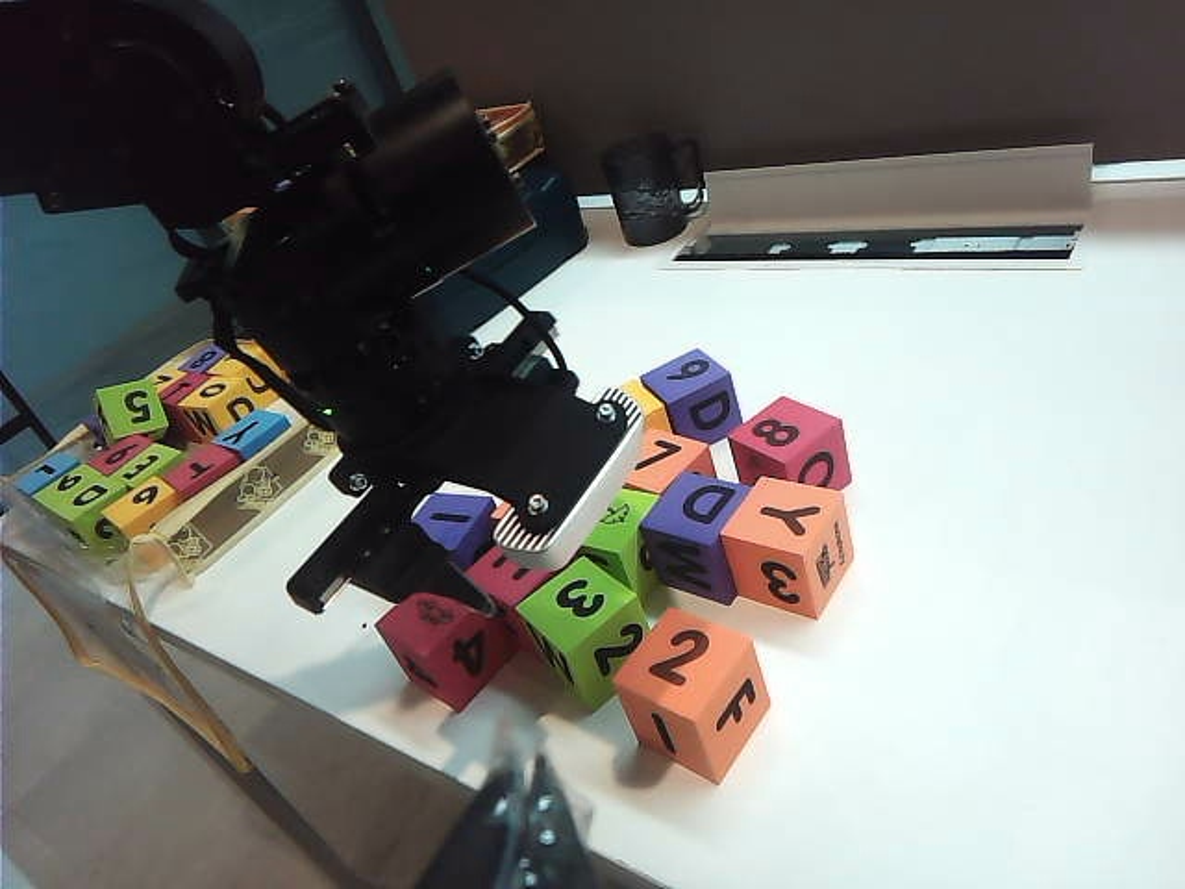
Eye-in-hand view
Reading the image line by line, starting at the top like a page of text, which of the purple block at pixel x=693, y=510 or the orange cube at pixel x=693, y=693 comes later?
the orange cube
Rotating the picture 90 degrees counterclockwise, which would sit farther left, the orange cube at pixel x=693, y=693 or the purple block at pixel x=693, y=510?
the purple block
